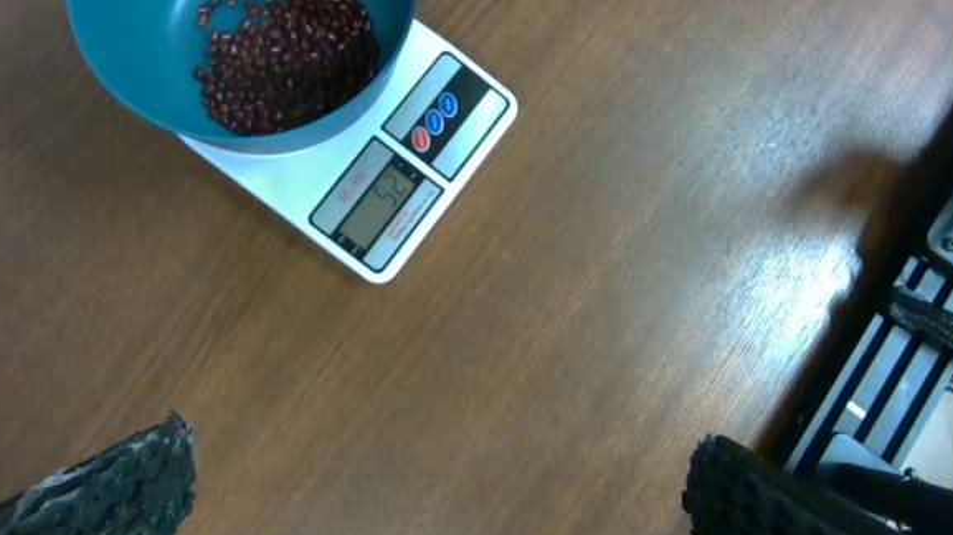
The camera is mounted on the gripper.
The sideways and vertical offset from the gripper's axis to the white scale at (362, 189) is 5 cm left and 3 cm down.
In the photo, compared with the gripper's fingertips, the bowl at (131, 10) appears higher.
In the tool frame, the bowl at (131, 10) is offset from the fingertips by 17 cm left, 7 cm up and 25 cm forward.
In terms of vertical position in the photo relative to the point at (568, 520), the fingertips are further up.
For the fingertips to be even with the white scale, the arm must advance 25 cm.
